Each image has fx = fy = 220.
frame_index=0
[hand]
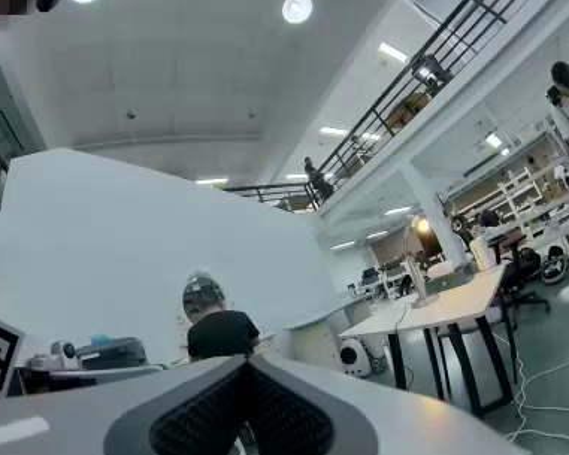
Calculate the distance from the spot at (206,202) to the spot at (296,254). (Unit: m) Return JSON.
{"result_m": 1.3}
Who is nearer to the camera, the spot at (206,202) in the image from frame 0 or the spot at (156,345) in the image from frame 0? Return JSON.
{"result": "spot at (156,345) in the image from frame 0"}
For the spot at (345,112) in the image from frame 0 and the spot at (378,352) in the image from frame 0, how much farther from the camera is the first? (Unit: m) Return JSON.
{"result_m": 4.1}
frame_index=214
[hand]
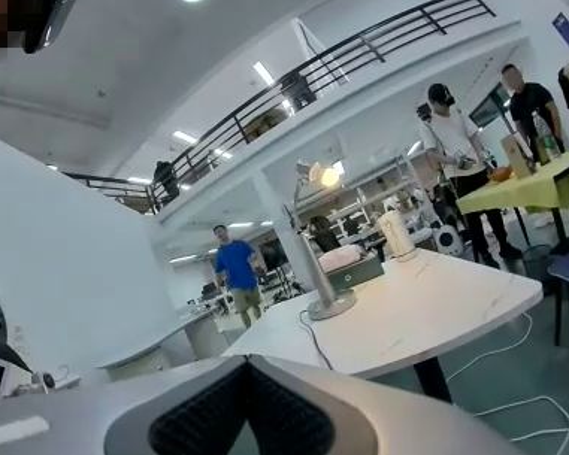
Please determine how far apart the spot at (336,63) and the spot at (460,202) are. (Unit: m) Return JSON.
{"result_m": 3.2}
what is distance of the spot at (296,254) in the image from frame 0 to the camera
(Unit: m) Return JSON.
{"result_m": 3.0}
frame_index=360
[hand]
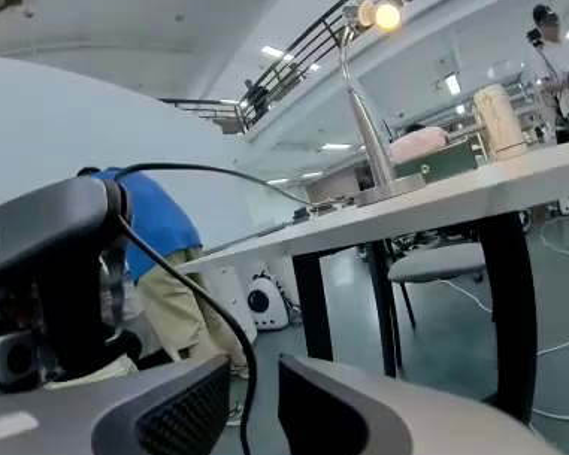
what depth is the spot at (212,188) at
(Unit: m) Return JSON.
{"result_m": 2.2}
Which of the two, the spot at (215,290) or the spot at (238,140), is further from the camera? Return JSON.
{"result": "spot at (238,140)"}
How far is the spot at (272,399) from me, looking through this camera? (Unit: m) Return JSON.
{"result_m": 0.9}
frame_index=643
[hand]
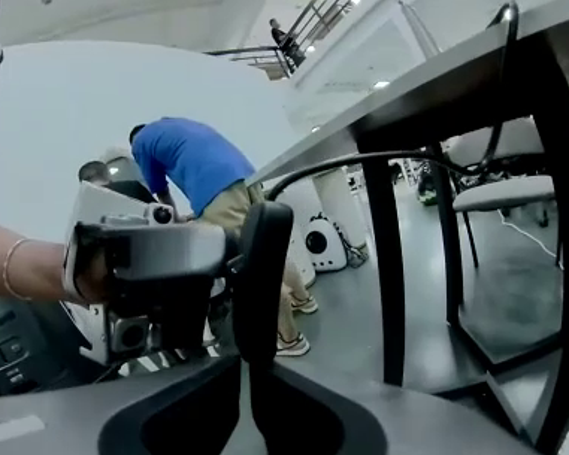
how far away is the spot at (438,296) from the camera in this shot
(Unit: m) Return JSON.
{"result_m": 1.0}
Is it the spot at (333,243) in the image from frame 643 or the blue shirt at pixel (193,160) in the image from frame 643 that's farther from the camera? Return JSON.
{"result": "spot at (333,243) in the image from frame 643"}
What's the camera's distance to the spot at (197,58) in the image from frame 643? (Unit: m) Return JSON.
{"result_m": 1.9}
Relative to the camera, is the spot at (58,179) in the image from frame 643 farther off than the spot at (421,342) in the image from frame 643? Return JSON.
{"result": true}
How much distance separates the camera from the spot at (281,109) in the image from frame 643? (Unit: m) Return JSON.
{"result_m": 2.3}
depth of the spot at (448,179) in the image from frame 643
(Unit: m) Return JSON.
{"result_m": 0.6}
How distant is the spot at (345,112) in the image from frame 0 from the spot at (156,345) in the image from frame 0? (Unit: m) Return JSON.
{"result_m": 7.1}
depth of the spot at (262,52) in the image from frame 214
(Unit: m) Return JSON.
{"result_m": 4.6}
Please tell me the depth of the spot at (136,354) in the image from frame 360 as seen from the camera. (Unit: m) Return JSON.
{"result_m": 1.0}
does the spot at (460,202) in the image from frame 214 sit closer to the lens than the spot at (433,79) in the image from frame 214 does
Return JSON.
{"result": true}
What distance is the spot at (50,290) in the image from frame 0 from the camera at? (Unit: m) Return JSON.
{"result_m": 1.3}
